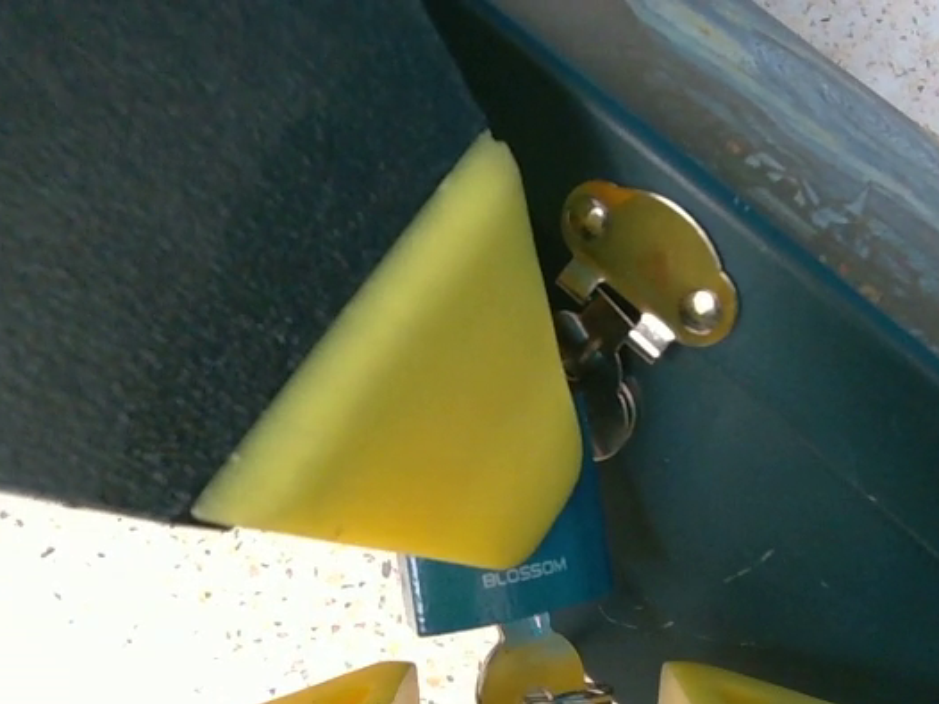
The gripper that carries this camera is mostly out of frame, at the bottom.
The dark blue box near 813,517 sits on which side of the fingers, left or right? right
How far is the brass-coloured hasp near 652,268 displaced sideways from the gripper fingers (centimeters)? right 1.1 centimeters
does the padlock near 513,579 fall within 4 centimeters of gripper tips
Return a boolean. true
